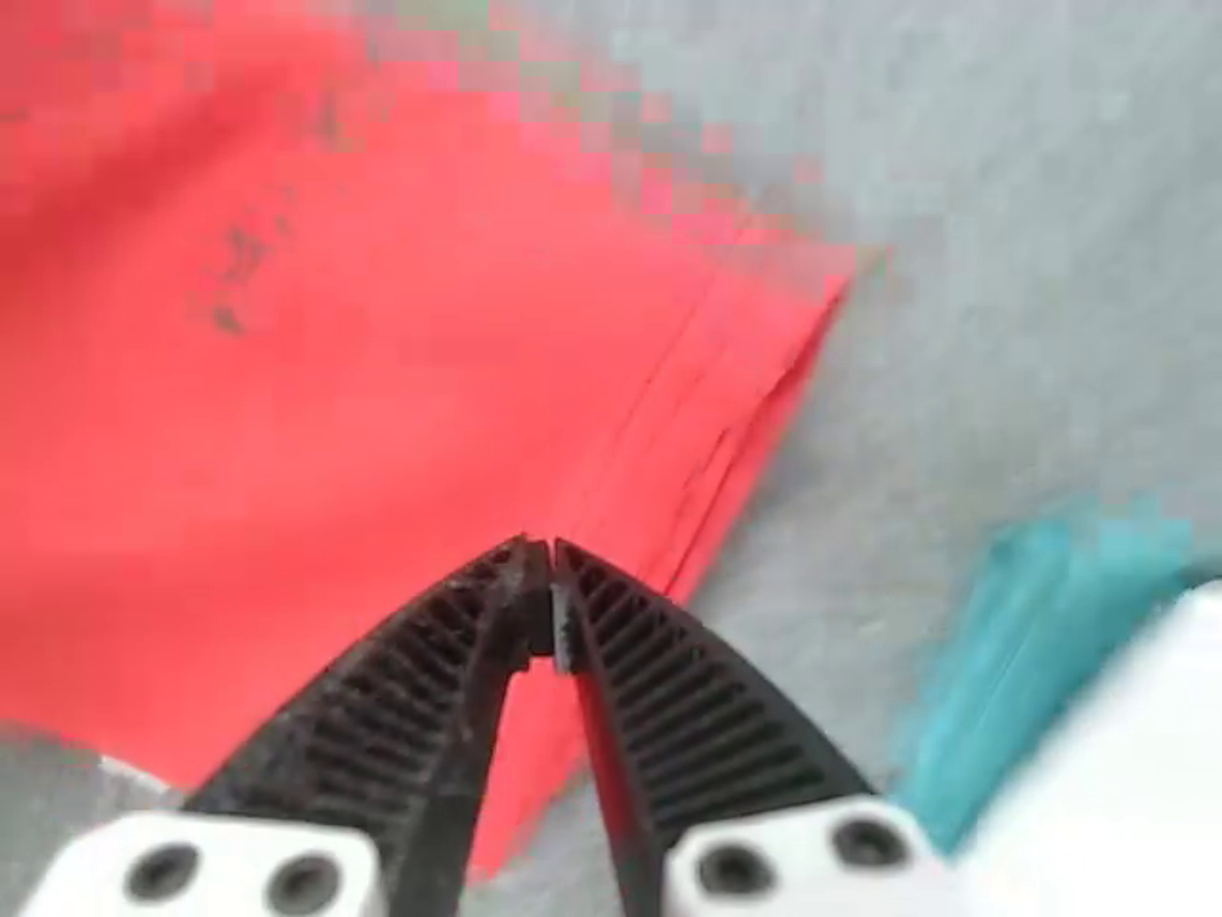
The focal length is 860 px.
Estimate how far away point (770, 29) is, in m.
0.185
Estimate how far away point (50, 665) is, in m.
0.188
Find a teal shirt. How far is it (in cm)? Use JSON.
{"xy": [1041, 612], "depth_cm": 19.2}
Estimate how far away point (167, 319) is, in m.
0.182
